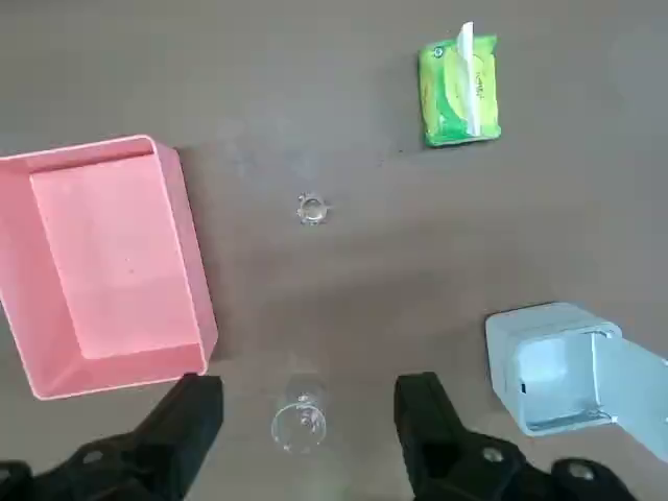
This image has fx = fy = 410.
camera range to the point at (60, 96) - 22.4 inches
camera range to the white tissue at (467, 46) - 18.9 inches
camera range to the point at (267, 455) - 27.1 inches
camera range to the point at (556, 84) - 22.9 inches
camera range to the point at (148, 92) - 22.5 inches
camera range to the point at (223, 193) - 23.7 inches
